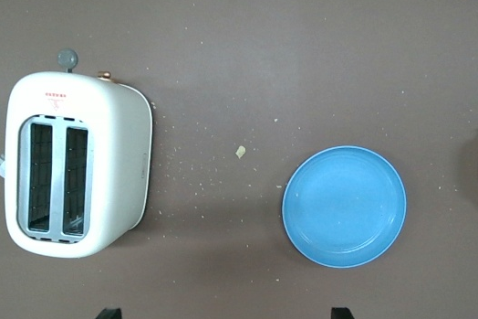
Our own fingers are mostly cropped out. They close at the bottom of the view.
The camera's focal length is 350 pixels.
**What distance separates the toaster from the camera in metres?**
It's roughly 0.442 meters from the lens.

**Do you need to move left to be aligned with the blue plate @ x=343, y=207? (Y/N)**
N.

**How far forward until the jaws are level with the blue plate in metres?**
That'd be 0.414 meters.

**Do I correct left or right to get aligned with the toaster?**
left

